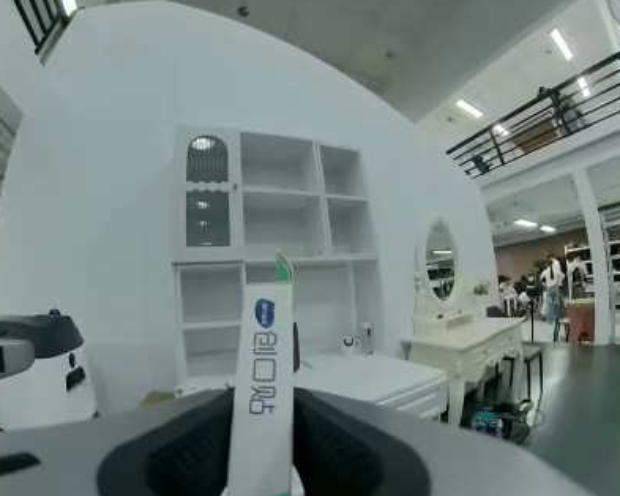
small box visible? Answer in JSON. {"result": true}
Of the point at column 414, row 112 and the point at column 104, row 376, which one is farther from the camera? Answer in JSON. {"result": "point at column 414, row 112"}
